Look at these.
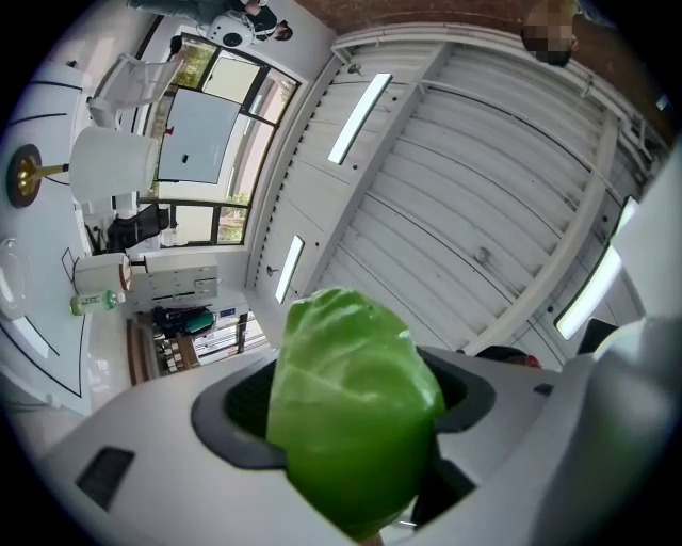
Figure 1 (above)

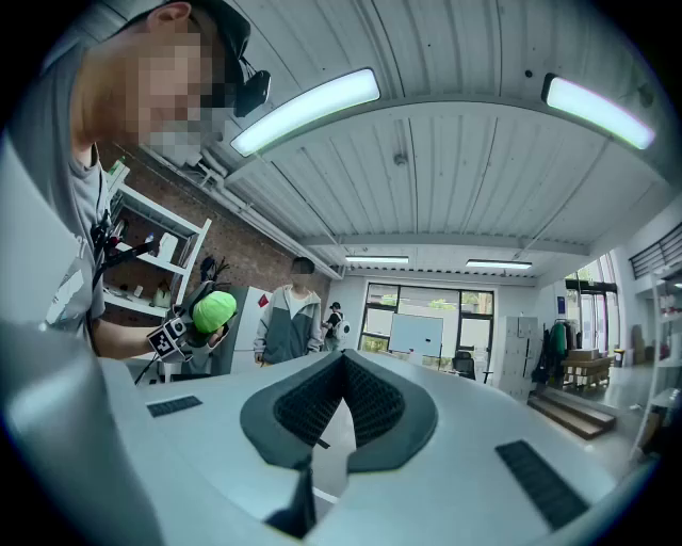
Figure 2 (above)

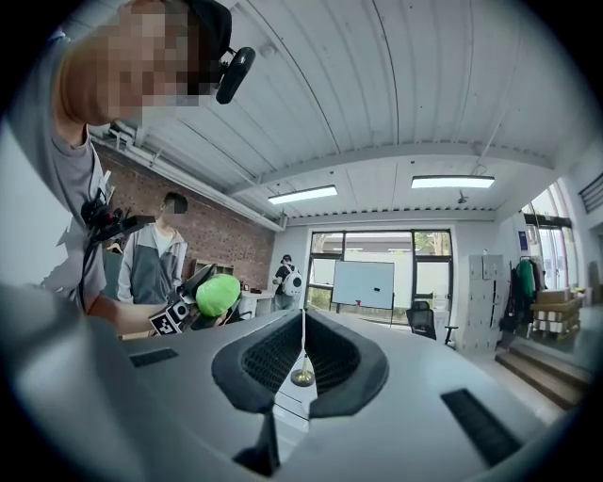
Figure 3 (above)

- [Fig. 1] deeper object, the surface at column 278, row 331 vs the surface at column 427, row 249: surface at column 278, row 331
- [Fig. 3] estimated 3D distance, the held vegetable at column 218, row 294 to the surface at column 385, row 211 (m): 3.5
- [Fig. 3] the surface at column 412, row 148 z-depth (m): 1.2
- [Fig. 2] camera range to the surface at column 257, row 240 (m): 2.6
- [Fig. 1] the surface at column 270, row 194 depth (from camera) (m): 2.8
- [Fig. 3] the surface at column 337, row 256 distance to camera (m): 3.7
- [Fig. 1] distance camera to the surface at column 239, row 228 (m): 3.2
